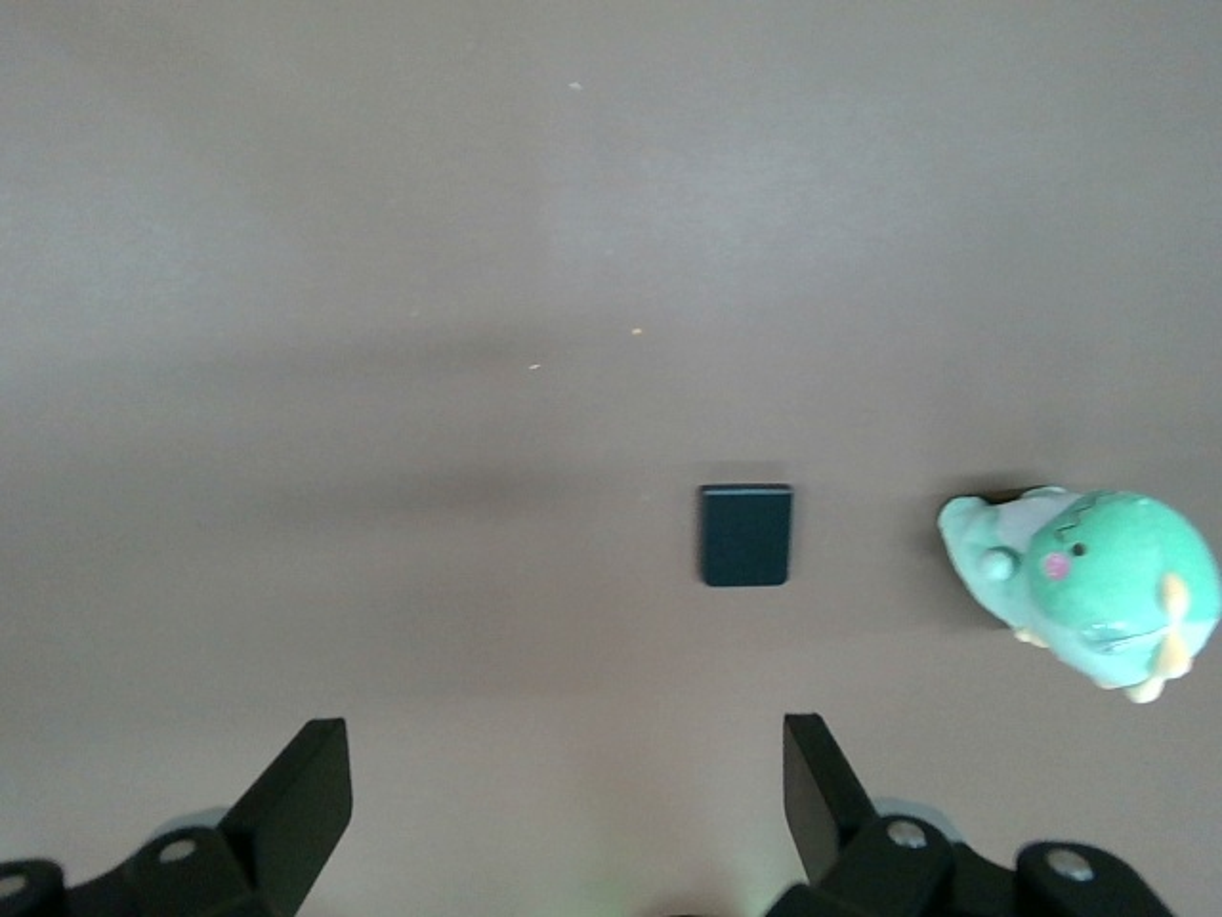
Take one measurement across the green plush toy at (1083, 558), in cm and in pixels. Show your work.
Actual size ~ 12.0 cm
Edges: (1035, 643), (1122, 492)
Apparent size = sqrt((1122 - 1035)**2 + (643 - 492)**2) = 174 px
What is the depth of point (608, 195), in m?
0.546
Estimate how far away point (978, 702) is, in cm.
65.4
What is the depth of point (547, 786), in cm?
67.7
